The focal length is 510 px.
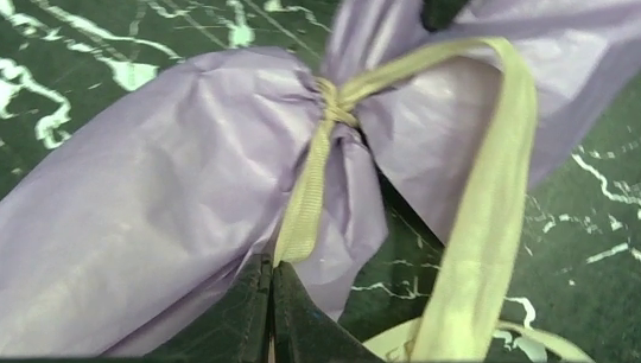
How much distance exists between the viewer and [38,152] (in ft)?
0.703

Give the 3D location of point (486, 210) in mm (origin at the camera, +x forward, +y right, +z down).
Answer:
(161, 50, 9)

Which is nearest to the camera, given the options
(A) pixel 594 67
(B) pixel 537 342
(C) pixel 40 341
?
(C) pixel 40 341

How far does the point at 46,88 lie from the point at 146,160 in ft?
0.288

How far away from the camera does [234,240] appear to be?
0.164 m

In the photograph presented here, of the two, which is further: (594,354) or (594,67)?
(594,354)

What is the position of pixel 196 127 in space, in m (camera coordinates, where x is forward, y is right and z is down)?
(0.170, -0.042, -0.018)

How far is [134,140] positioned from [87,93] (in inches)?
2.72

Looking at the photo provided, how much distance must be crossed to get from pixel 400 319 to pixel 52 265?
0.446 ft

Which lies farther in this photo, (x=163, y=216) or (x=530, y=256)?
(x=530, y=256)

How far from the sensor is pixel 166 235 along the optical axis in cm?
16.0

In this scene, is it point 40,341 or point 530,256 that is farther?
point 530,256

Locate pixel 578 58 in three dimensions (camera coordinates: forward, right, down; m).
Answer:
(0.171, 0.081, -0.039)

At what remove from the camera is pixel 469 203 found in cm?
16.3

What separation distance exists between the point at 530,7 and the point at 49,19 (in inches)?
7.56

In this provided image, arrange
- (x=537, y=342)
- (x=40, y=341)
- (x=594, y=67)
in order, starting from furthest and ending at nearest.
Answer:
(x=537, y=342), (x=594, y=67), (x=40, y=341)

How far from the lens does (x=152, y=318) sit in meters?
0.163

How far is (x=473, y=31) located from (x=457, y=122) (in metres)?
0.037

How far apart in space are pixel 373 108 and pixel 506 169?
45 mm

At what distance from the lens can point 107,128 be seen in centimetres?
17.0

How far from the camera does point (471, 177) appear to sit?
164mm

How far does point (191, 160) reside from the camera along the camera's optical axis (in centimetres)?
16.7

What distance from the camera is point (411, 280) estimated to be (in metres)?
0.215
